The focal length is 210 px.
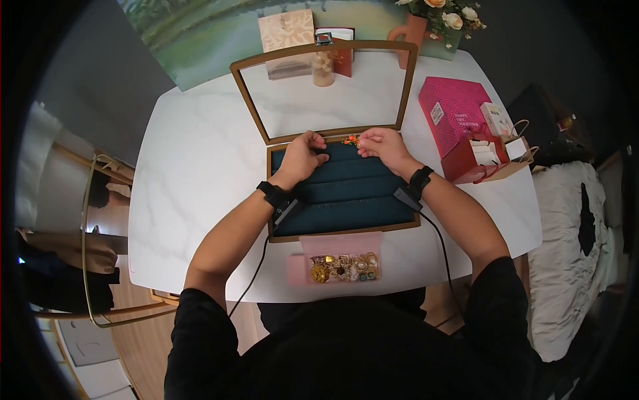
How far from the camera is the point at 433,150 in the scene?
50.3 centimetres

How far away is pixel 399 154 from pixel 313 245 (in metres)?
0.277

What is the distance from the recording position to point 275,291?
0.448 meters

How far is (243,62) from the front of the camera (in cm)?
28.8

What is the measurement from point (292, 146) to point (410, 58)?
31.1 centimetres

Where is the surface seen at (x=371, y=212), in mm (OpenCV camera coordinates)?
(101, 13, 453)

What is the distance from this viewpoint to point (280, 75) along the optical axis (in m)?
0.566

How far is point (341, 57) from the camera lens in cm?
49.7

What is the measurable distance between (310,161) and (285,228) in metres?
0.160

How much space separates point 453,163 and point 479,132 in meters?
0.118

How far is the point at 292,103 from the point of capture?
0.558 m

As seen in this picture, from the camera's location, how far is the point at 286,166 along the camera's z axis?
0.408m

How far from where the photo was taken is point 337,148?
49.5cm

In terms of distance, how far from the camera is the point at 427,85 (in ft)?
1.454

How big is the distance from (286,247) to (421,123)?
1.643ft

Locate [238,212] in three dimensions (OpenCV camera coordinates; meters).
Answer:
(-0.160, 0.011, 0.349)

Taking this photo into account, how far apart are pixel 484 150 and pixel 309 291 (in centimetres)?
55.2

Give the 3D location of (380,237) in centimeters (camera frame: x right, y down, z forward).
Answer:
(12.3, 7.1, 45.4)
